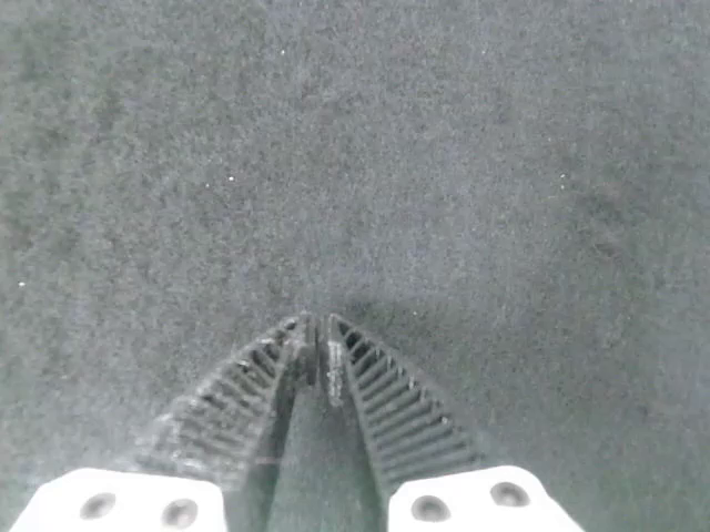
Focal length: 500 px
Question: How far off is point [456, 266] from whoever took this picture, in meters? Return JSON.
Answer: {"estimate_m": 0.144}

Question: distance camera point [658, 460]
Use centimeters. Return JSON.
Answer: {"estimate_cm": 14.6}

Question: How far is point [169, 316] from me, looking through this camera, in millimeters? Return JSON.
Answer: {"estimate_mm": 133}

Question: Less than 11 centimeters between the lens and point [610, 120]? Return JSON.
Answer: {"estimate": false}

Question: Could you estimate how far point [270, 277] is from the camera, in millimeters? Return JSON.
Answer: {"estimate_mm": 138}

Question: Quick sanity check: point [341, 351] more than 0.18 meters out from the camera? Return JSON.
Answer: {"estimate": false}

